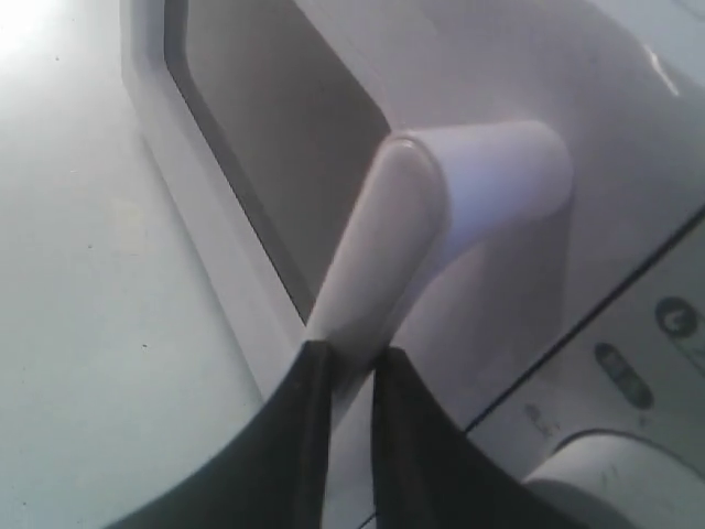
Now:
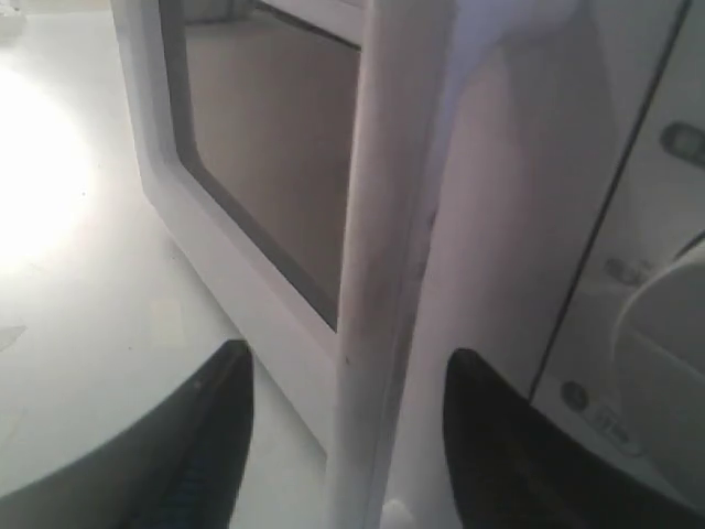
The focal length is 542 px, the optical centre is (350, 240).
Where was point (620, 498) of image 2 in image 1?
on the gripper
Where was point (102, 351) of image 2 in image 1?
[113, 281]
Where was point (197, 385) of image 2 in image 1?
on the gripper
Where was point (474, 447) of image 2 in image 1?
on the gripper
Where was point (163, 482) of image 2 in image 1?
on the gripper
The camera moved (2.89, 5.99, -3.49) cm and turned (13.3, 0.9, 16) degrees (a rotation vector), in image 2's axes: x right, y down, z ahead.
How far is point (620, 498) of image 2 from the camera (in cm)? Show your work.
In image 1: it moves with the camera, so can't triangulate
Estimated depth ≈ 6.7 cm
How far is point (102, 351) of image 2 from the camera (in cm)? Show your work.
In image 1: (113, 281)
Lens distortion: small
Corrected for the turn = (113, 281) rotated by (-13.3, -0.9, -16) degrees = (128, 483)
Parallax in y = 483 - 351 = 132 px
Pixels from centre = 483 - 240 = 243 px
Depth = (focal length · move down - pixels from centre · move ahead) / parallax = (542 · 5.99 - 243 · (-3.49)) / 132 = (3246.58 - (-848.07)) / 132 = 4094.65 / 132 = 31.0 cm
